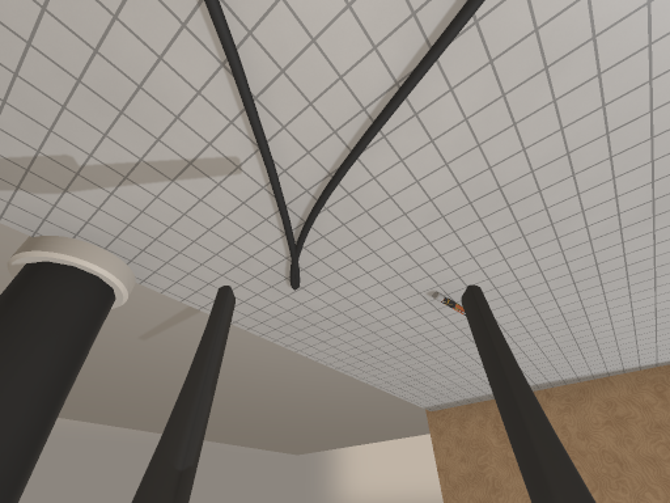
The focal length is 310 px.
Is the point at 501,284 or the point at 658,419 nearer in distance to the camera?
the point at 501,284

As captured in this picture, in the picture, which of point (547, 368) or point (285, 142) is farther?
point (547, 368)

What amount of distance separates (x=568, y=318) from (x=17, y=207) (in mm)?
557

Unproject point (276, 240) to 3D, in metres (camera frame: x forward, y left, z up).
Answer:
(0.262, 0.050, 0.009)

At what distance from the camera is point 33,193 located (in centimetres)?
22.1

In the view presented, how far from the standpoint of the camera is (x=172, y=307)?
163.2 cm

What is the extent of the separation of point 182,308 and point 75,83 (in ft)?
5.485

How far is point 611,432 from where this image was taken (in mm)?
502

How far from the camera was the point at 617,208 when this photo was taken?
242 millimetres

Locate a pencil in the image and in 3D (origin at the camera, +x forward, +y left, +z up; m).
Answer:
(448, 301), at (0.329, -0.121, -0.054)

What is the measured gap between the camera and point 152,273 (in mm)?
293

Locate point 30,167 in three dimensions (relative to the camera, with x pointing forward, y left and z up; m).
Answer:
(0.205, 0.203, 0.056)

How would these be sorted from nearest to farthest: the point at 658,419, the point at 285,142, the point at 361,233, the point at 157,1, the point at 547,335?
1. the point at 157,1
2. the point at 285,142
3. the point at 361,233
4. the point at 547,335
5. the point at 658,419

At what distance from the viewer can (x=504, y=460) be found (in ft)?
1.871

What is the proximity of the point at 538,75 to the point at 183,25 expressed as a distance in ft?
0.608

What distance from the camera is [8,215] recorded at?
236 millimetres

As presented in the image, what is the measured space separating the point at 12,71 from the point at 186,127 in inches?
3.37

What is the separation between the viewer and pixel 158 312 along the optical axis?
1.670 metres
